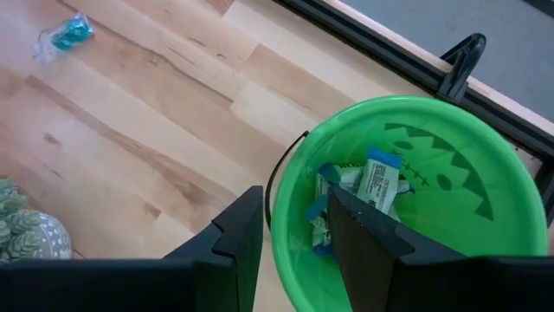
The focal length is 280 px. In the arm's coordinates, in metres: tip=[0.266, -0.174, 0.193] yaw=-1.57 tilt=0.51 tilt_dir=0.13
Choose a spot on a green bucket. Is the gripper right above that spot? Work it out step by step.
Green bucket: at (485, 174)
Where the gripper would land: (298, 199)
Error right in the image ≈ 0.129 m
Error up in the image ≈ 0.018 m
Image right, in the arm's axes = (cos(yaw), sin(yaw)) = (cos(-1.57), sin(-1.57)) = (0.001, -1.000)
Image up, in the arm's axes = (-sin(yaw), cos(yaw)) = (1.000, 0.001)
Move = error right × image right + error up × image up = 0.129 × (0.001, -1.000) + 0.018 × (1.000, 0.001) = (0.018, -0.129) m
New position = tip + move = (0.266, -0.174) + (0.018, -0.129) = (0.284, -0.303) m
Distance to move = √(0.018² + (-0.129)²) = 0.130 m
Lined up (within 0.02 m)? 0.130 ≥ 0.02, so no
